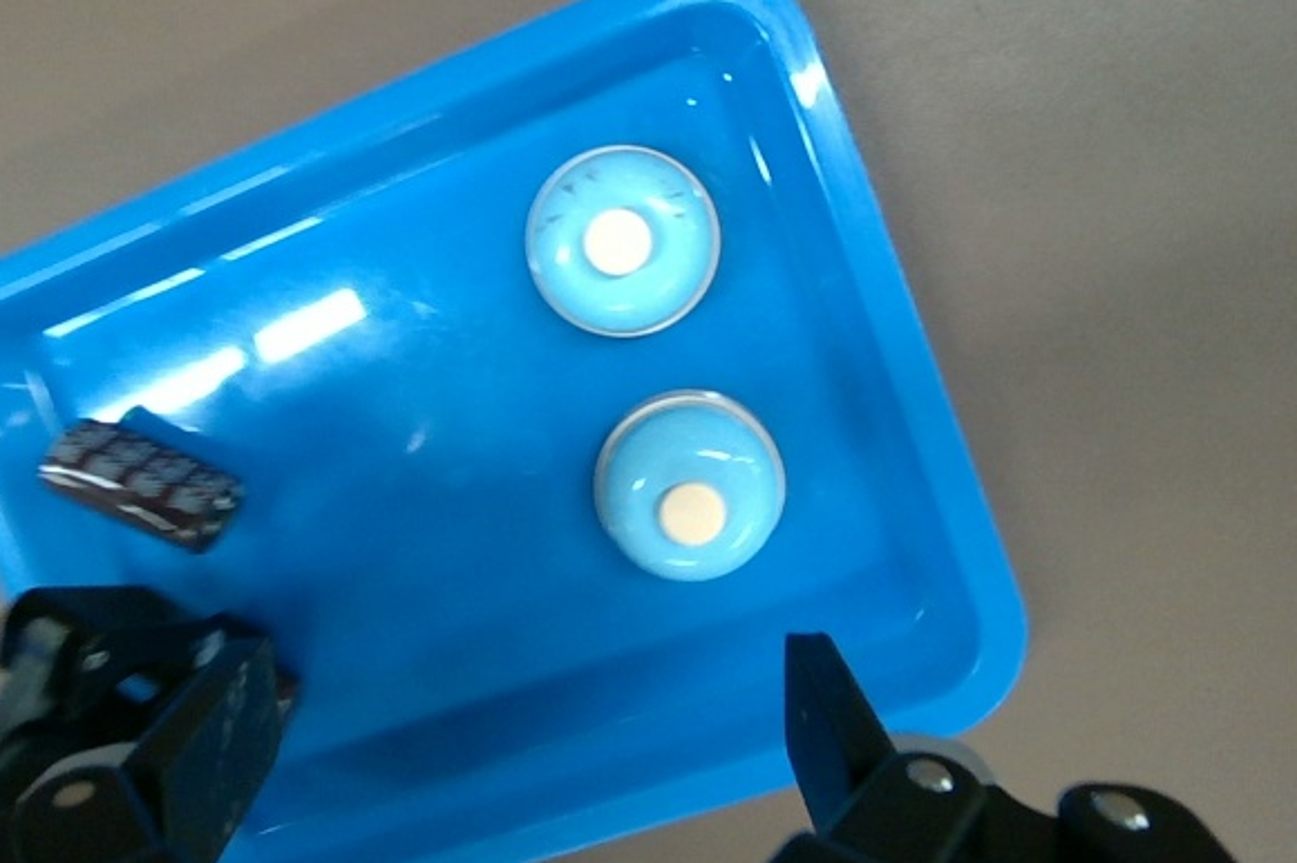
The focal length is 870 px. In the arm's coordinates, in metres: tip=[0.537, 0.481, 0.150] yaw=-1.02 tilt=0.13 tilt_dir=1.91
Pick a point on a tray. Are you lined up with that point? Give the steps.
Tray: pixel (519, 696)
Where the gripper would land: (599, 485)
Error right in the image ≈ -0.035 m
Error up in the image ≈ -0.089 m
Image right, in the arm's axes = (cos(yaw), sin(yaw)) = (cos(-1.02), sin(-1.02)) = (0.523, -0.852)
Image up, in the arm's axes = (-sin(yaw), cos(yaw)) = (0.852, 0.523)
Move = error right × image right + error up × image up = -0.035 × (0.523, -0.852) + (-0.089) × (0.852, 0.523) = (-0.094, -0.017) m
New position = tip + move = (0.537, 0.481) + (-0.094, -0.017) = (0.443, 0.464) m
Length of the move = √((-0.094)² + (-0.017)²) = 0.096 m
Lined up (within 0.02 m)? 0.096 ≥ 0.02, so no
